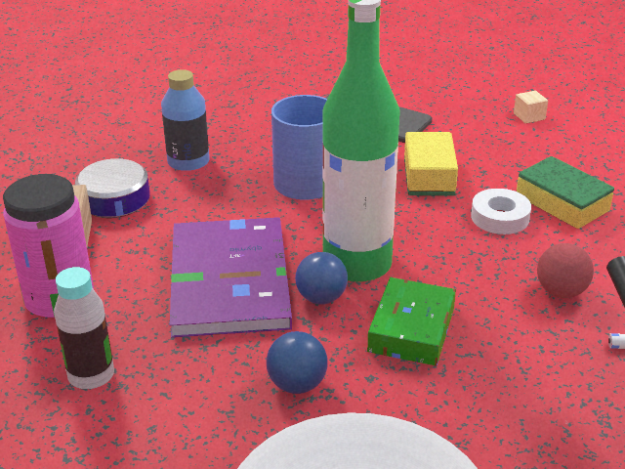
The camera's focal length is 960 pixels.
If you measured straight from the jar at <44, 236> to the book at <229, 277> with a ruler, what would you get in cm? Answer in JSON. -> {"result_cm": 20}
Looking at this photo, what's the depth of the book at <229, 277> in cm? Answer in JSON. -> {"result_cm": 101}
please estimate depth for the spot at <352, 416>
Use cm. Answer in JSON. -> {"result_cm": 84}
